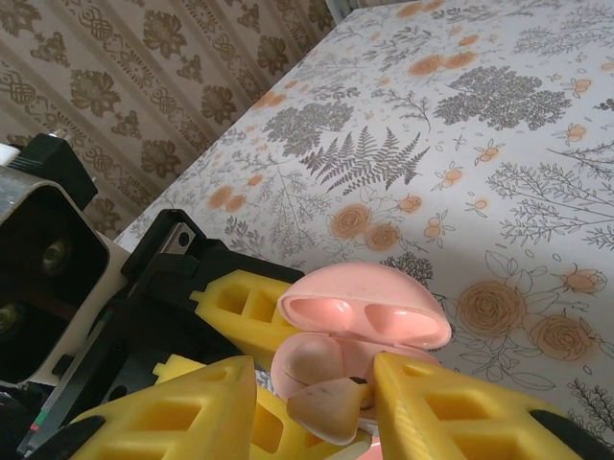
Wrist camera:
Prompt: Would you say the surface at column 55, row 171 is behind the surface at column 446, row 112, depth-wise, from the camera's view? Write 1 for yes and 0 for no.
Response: 0

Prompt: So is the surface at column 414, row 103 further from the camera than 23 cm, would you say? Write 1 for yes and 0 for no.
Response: 1

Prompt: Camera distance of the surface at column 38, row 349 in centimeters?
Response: 9.6

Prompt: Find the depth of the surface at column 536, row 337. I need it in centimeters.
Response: 21.7

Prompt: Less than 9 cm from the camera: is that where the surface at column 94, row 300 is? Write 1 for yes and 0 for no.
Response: 0

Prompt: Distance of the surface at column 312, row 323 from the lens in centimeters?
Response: 11.0

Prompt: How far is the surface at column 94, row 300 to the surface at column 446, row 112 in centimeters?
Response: 35.9

